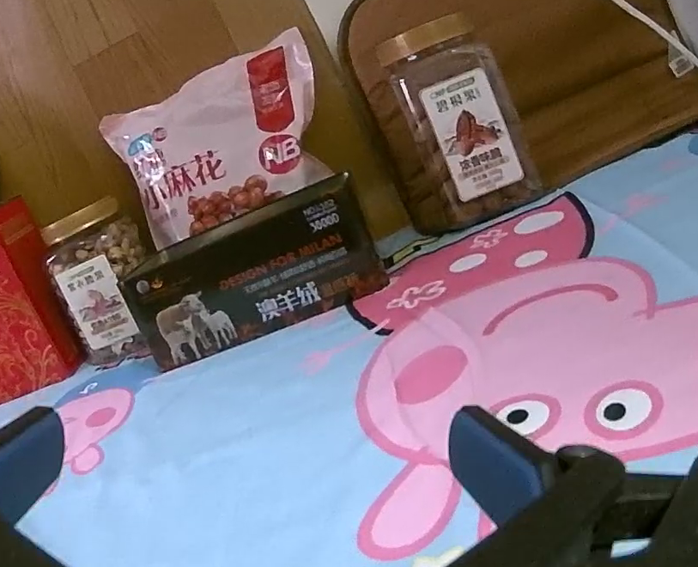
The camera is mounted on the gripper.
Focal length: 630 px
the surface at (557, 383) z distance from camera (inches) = 11.0
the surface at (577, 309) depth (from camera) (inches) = 13.0
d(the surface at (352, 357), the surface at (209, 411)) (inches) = 3.9
